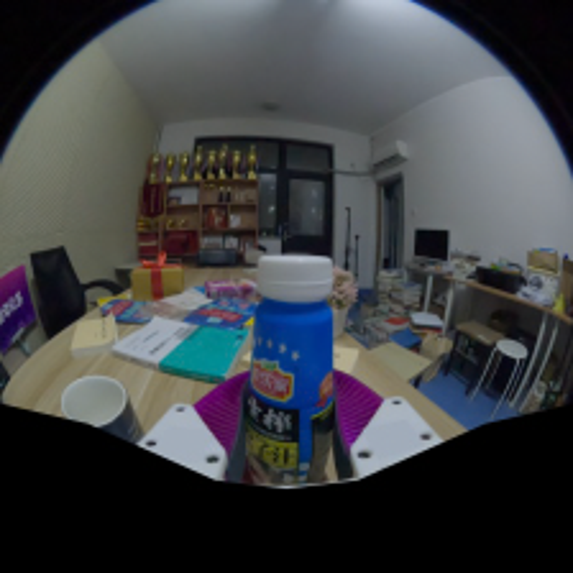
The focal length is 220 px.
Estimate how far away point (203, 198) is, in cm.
292.6
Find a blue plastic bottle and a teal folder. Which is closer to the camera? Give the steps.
Blue plastic bottle: pixel (292, 359), depth ≈ 10.0 cm
Teal folder: pixel (205, 349), depth ≈ 40.5 cm
Depths: 10.0 < 40.5
Closer to the camera: blue plastic bottle
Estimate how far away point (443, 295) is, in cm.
218.9
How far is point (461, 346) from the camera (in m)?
1.574
